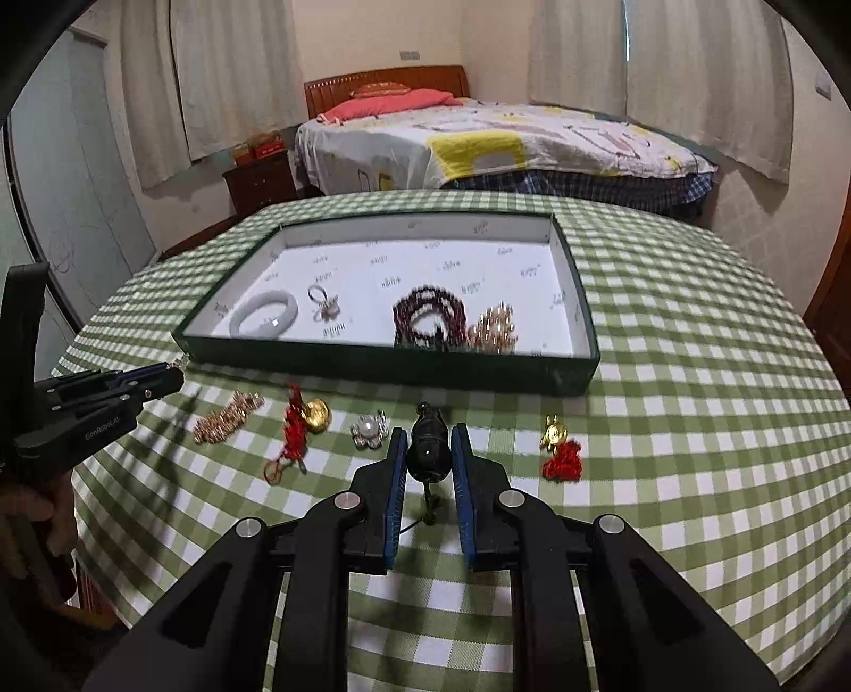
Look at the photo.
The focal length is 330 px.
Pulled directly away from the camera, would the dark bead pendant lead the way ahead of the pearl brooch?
No
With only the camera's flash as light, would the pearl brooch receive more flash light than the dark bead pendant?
No
